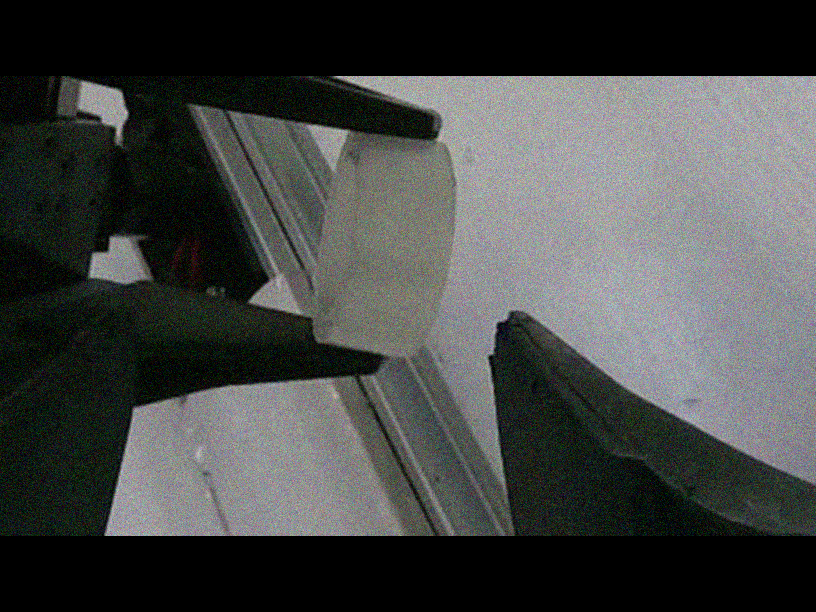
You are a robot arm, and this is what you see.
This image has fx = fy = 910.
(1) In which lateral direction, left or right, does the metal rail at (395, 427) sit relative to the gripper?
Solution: Right.
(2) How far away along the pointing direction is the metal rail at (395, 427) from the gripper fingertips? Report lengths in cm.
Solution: 15.0 cm.
